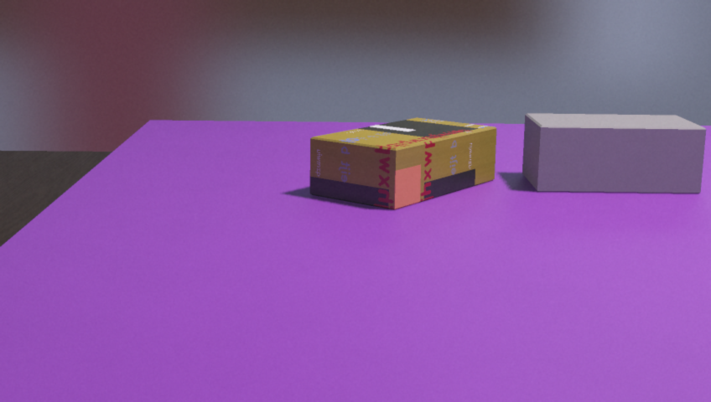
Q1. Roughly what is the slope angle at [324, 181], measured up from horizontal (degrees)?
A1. 90 degrees.

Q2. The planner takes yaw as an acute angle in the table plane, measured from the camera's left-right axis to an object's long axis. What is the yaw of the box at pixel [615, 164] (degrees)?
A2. 0 degrees.

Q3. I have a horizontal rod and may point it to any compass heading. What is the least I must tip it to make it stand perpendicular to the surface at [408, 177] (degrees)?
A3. 0 degrees.

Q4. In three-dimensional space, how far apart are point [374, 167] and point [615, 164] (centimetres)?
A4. 12 cm.

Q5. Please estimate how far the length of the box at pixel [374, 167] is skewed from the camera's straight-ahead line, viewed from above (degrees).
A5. 37 degrees.

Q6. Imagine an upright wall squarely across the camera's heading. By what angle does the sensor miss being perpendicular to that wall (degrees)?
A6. 77 degrees.

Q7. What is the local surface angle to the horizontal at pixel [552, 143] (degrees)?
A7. 90 degrees.

